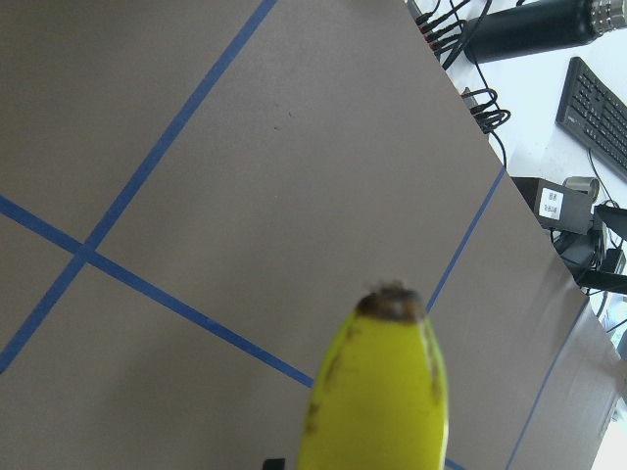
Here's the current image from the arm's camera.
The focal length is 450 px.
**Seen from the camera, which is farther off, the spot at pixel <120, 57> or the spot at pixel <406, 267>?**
the spot at pixel <406, 267>

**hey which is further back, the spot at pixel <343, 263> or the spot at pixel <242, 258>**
the spot at pixel <343, 263>

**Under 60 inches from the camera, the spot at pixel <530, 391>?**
yes

